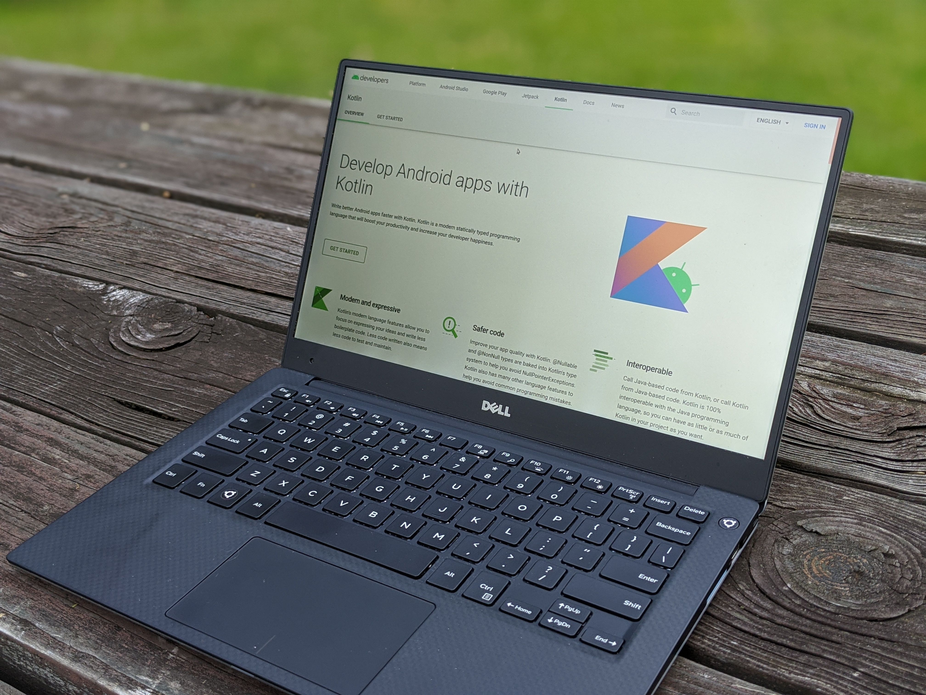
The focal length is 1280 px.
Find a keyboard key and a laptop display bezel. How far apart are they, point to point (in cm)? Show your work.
Keyboard key: at (353, 539), depth ≈ 61.2 cm
Laptop display bezel: at (542, 412), depth ≈ 67.5 cm
Difference in the image plane ≈ 11.0 cm
Depth difference = 67.5 − 61.2 = 6.3 cm
Total distance = √(difference in the image plane² + depth difference²) = √(11.0² + 6.3²) = 12.7 cm
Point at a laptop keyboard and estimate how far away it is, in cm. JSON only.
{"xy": [445, 507], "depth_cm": 62.6}
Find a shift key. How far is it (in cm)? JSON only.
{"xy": [608, 597], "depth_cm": 56.9}
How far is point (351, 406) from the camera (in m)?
0.707
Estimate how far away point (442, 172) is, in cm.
71.0
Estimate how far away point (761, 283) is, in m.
0.630
